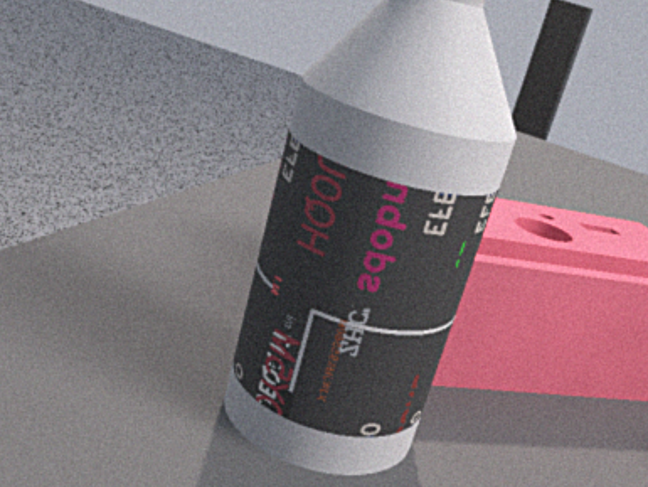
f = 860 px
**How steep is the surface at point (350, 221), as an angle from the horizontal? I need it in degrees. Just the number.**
90

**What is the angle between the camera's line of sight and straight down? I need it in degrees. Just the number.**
71

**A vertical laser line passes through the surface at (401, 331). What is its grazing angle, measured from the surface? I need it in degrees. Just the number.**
0

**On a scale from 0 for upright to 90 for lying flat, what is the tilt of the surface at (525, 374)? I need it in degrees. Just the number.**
0

